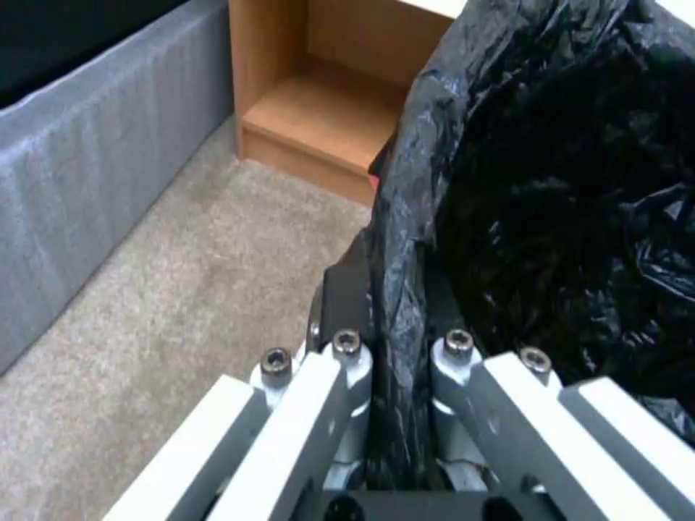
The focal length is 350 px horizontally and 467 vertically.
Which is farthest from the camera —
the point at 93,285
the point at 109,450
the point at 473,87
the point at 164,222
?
the point at 164,222

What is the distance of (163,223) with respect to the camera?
1.853 feet

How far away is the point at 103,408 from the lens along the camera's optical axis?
1.309 ft

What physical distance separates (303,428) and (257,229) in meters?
0.54

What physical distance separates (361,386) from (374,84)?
0.76 meters

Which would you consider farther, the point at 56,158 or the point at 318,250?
the point at 318,250

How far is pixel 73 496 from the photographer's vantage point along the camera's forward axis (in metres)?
0.35

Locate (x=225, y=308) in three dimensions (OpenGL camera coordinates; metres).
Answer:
(-0.169, -0.051, -0.496)

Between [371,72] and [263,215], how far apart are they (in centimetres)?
39.4

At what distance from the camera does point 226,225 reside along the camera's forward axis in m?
0.58

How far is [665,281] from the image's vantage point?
18.2 centimetres

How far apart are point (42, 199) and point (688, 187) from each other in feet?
1.78

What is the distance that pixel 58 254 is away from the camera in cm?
42.2

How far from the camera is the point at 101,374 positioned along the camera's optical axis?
41.9cm

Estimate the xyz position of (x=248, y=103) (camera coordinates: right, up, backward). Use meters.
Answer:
(-0.179, 0.215, -0.651)

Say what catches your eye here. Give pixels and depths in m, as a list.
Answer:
- bag (405,289): 0.100 m

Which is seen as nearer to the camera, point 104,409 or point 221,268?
point 104,409

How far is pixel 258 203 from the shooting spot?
0.62 m
